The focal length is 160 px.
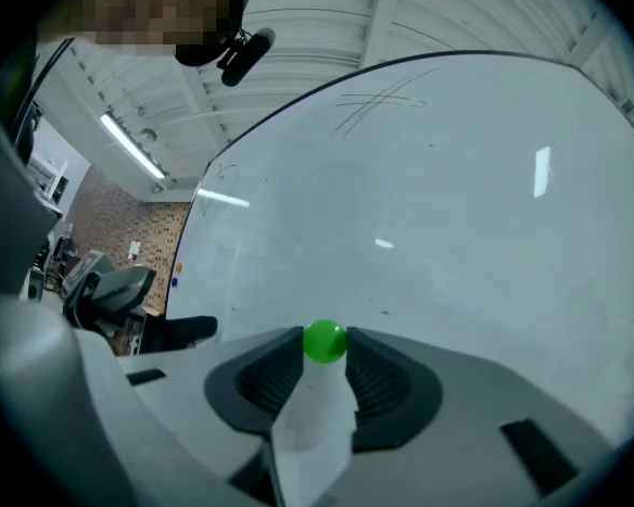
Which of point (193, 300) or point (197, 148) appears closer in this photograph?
point (193, 300)

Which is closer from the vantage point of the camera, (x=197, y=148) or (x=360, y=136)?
(x=360, y=136)

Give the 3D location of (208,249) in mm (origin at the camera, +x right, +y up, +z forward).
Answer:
(-223, 7, 309)

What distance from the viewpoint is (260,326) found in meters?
0.18

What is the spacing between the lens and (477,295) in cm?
8.4

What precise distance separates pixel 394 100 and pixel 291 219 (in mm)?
229

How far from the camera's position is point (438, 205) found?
113 millimetres

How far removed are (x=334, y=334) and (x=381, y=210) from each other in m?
0.11

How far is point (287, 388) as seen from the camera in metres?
0.08

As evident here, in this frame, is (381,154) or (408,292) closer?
(408,292)

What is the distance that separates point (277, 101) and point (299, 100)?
1479mm

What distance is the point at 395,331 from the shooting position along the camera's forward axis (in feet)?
0.36

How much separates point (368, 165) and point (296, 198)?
9.7 centimetres

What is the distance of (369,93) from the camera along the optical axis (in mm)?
194

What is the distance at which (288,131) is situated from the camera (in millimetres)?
279

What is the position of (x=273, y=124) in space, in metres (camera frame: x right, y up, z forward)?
(-0.115, 0.320, 0.337)

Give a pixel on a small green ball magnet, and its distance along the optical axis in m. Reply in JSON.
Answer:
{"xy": [326, 341], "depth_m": 0.105}

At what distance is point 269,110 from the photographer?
1.22 metres
